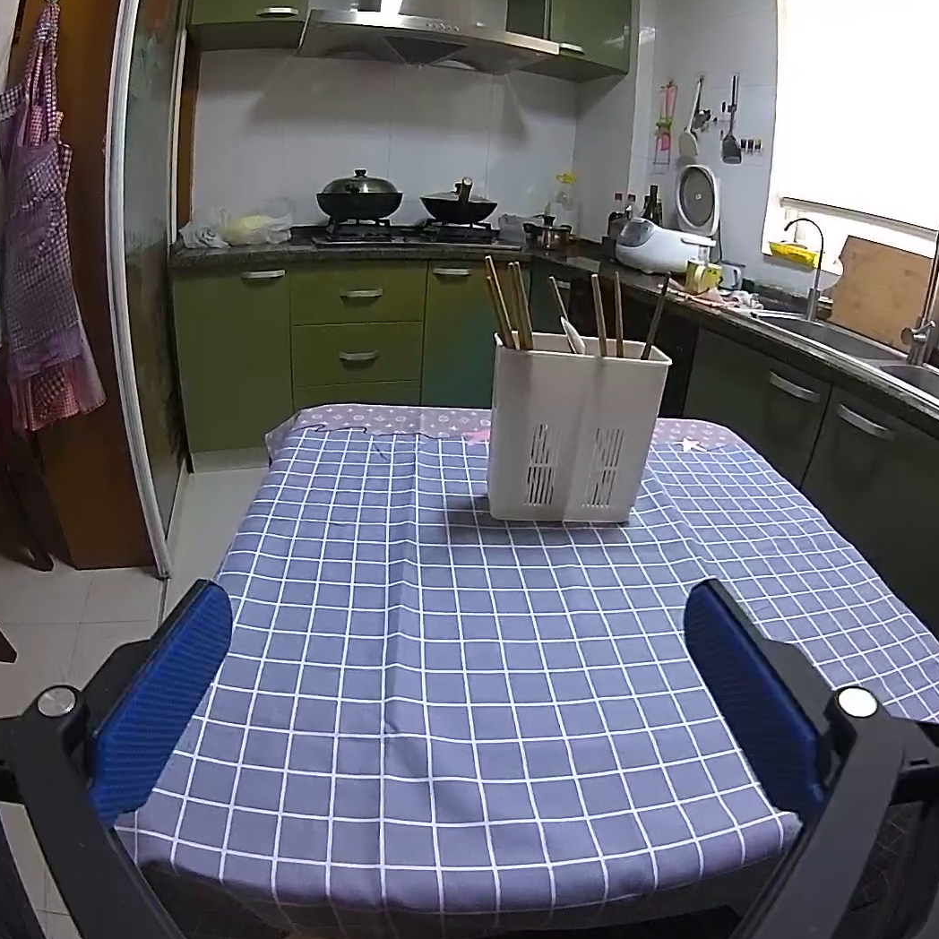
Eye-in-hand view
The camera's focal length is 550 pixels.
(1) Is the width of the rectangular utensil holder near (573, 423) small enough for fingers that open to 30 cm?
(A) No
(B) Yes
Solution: (B) Yes
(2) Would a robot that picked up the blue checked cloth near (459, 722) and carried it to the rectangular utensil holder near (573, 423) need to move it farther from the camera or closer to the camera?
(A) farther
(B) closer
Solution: (A) farther
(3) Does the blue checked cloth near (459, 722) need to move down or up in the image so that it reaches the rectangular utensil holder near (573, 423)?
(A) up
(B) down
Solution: (A) up
